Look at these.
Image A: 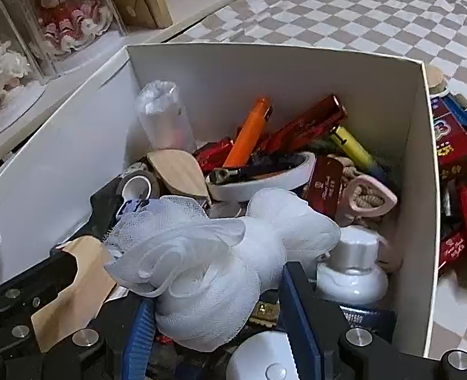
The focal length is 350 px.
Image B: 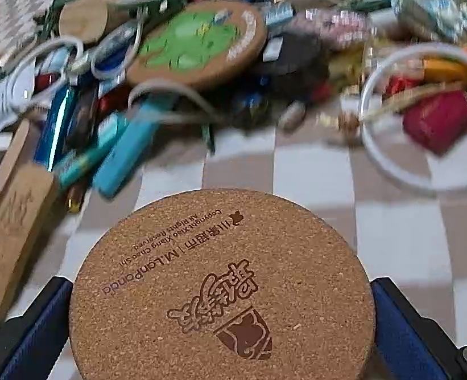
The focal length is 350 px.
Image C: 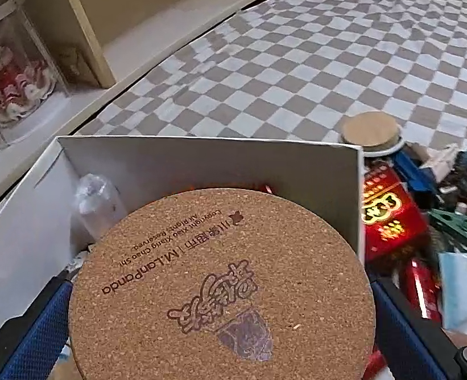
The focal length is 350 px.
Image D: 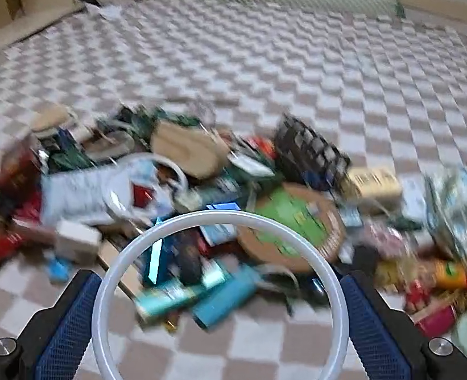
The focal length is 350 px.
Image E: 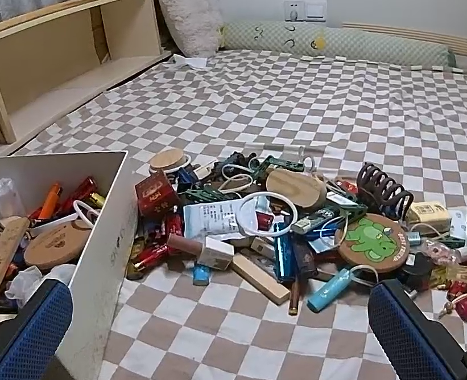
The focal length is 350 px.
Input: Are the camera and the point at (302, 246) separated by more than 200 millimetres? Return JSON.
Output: {"value": true}
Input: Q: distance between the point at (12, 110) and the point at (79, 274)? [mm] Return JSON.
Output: {"value_mm": 885}
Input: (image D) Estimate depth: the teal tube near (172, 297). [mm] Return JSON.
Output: {"value_mm": 265}
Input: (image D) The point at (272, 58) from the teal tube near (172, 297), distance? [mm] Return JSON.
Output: {"value_mm": 544}
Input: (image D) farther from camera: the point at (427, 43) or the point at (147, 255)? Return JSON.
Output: {"value": "point at (427, 43)"}
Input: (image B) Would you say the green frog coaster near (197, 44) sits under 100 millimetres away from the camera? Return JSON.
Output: {"value": false}
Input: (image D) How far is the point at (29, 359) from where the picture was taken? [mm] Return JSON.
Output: {"value_mm": 66}
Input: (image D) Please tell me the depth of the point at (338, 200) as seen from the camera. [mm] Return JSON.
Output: {"value_mm": 343}
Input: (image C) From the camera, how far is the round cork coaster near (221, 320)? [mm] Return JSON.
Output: {"value_mm": 93}
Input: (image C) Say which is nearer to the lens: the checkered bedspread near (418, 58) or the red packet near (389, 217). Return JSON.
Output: {"value": "red packet"}
